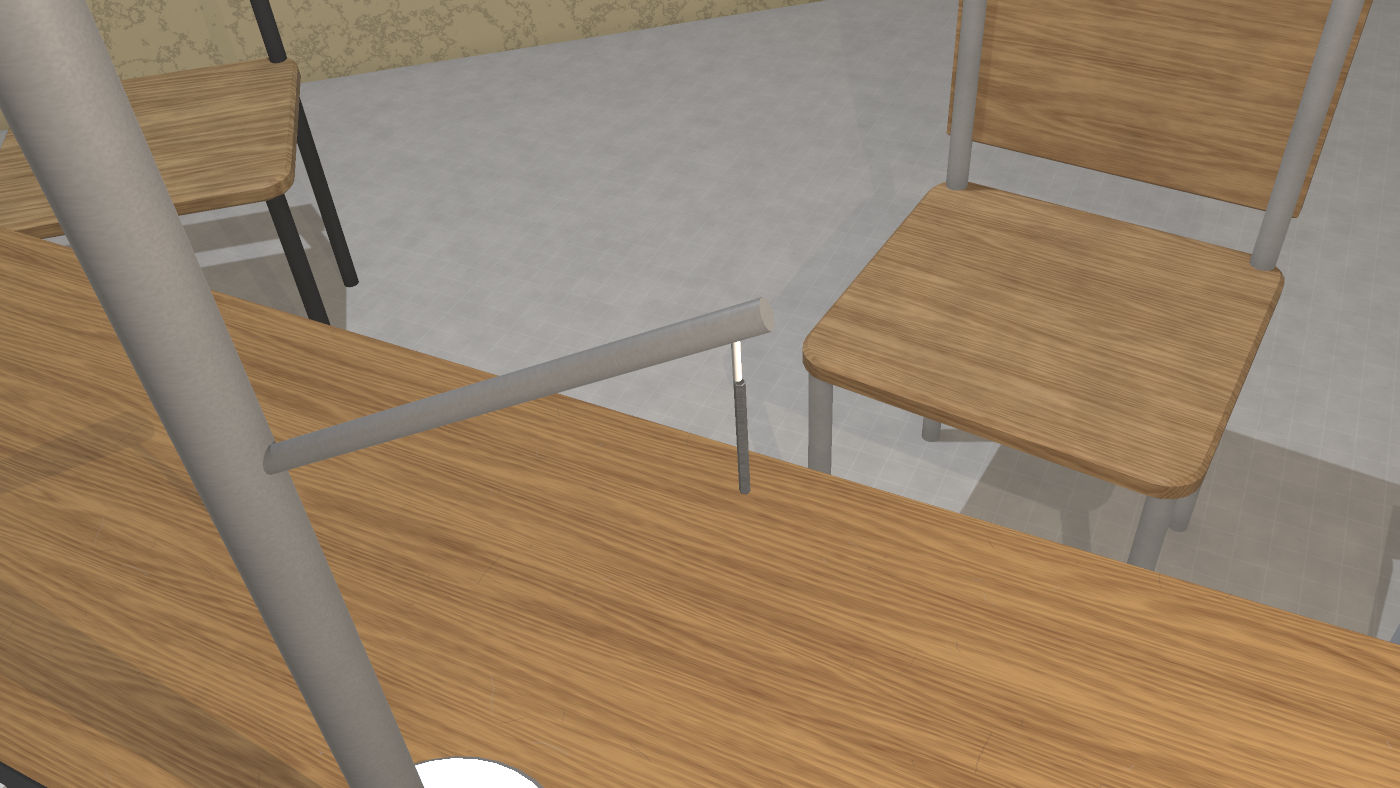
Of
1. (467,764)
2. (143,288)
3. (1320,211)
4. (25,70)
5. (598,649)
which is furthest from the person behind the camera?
(1320,211)

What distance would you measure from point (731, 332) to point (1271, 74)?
1.16 m

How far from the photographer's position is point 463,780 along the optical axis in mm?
574

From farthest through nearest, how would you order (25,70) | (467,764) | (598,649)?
1. (598,649)
2. (467,764)
3. (25,70)

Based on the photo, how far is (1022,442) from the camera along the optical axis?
1.18 meters

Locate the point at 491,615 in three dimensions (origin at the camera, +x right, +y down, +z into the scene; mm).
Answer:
(-120, 127, 666)

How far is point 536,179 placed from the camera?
8.079ft

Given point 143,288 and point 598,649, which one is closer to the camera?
point 143,288

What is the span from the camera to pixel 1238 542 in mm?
1634

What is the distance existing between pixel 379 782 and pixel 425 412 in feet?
0.68

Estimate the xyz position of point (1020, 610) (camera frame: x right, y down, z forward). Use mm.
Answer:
(179, 121, 646)

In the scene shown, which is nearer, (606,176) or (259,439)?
(259,439)

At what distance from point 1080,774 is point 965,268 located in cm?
88.8

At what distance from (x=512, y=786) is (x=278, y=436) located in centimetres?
33.5

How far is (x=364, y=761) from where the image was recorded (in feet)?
1.44

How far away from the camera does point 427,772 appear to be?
57.8cm

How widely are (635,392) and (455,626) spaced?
1.29 m

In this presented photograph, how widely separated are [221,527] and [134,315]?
0.08m

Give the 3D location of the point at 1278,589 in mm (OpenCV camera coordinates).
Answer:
(783, 265, 1571)

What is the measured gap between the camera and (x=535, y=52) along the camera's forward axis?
290.9 cm

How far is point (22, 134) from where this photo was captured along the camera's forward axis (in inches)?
10.28

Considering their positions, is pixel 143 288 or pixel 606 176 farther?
pixel 606 176

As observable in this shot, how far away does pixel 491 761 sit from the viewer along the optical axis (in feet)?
1.91
